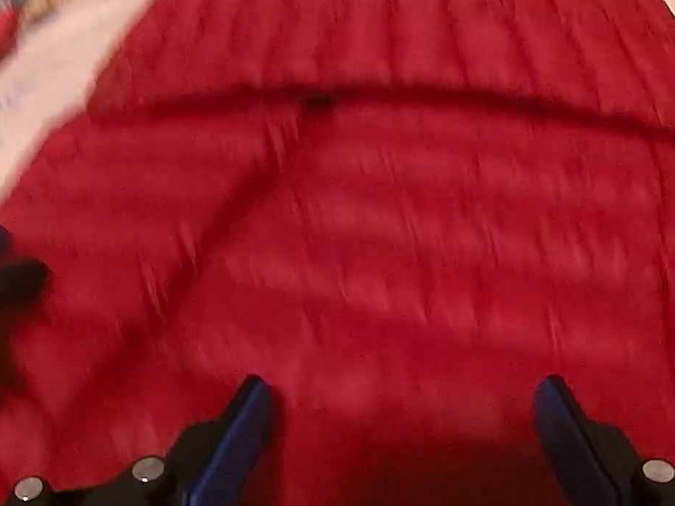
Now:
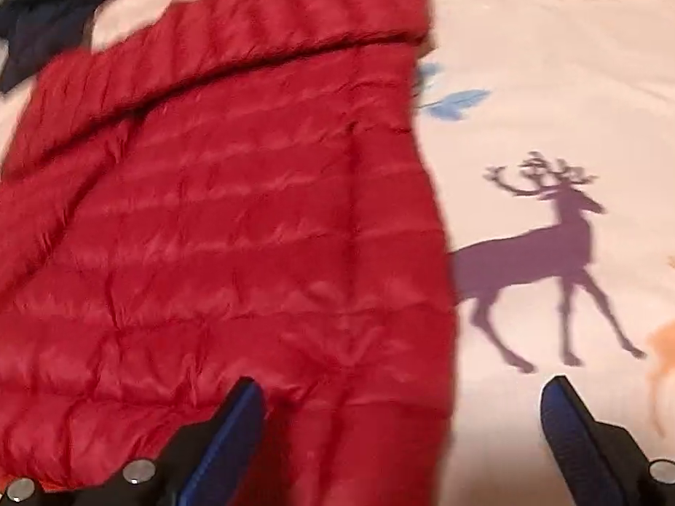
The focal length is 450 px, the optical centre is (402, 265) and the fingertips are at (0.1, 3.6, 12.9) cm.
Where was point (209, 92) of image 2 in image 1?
[443, 118]
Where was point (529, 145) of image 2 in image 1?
out of view
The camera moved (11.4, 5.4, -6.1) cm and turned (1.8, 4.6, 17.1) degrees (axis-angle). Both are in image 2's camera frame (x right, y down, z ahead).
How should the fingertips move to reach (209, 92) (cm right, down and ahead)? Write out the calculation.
Same point in image 1: (443, 118)
Lens distortion: too large to triangulate
Depth ≈ 27.2 cm
Right of the camera ≈ -13.3 cm
Down from the camera ≈ -11.9 cm
Offset = (right, down, depth) − fingertips = (-13.3, -11.9, 27.2) − (0.1, 3.6, 12.9) = (-13.4, -15.5, 14.3) cm
Would the fingertips close on that exact spot? no
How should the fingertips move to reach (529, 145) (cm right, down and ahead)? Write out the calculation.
Same point in image 1: out of view, so can't triangulate
Depth ≈ 21.7 cm
Right of the camera ≈ 6.4 cm
Down from the camera ≈ -6.1 cm
Offset = (right, down, depth) − fingertips = (6.4, -6.1, 21.7) − (0.1, 3.6, 12.9) = (6.3, -9.7, 8.8) cm
Would the fingertips close on that exact spot? no
